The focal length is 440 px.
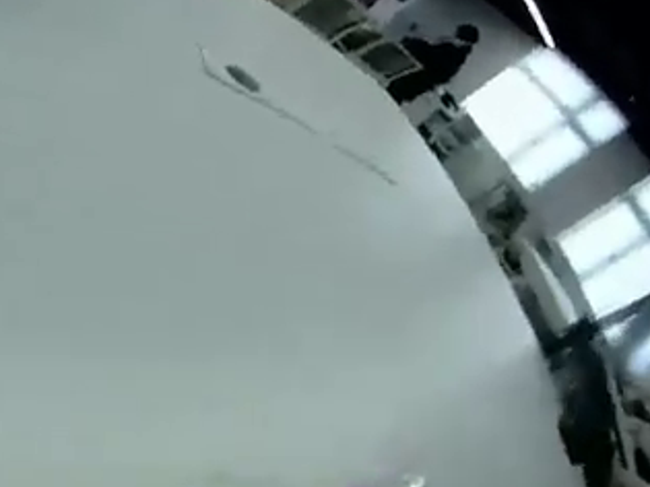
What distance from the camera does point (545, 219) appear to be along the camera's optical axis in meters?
4.04

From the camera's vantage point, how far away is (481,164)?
14.408 ft

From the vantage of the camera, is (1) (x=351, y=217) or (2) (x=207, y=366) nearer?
(2) (x=207, y=366)

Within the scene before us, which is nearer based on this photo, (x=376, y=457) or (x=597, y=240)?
(x=376, y=457)

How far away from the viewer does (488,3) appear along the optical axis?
15.813 ft

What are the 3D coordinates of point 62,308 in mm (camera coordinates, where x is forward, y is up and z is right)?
(132, -20, -91)

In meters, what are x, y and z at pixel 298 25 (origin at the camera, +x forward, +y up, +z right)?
(0.836, 0.460, -0.038)

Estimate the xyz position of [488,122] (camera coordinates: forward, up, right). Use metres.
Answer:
(4.601, 1.423, 1.851)

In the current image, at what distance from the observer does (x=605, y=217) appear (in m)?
3.70

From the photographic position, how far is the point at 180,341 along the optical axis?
16.3 cm

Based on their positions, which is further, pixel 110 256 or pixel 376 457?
pixel 376 457

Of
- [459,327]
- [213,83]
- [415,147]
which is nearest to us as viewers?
[213,83]

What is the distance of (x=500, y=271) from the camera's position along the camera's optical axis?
2.713 ft

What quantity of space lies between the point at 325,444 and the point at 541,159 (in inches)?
186.55

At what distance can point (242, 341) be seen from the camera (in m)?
0.19

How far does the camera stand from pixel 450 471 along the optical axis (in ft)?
0.87

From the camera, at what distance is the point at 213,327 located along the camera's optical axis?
182 mm

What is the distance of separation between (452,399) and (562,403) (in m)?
0.56

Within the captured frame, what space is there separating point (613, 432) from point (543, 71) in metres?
4.79

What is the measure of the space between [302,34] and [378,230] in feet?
1.85

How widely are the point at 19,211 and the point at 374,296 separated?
24.1cm

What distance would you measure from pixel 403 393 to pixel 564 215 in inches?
172.90

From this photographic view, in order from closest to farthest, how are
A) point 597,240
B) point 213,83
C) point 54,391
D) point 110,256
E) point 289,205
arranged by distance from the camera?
point 54,391
point 110,256
point 289,205
point 213,83
point 597,240
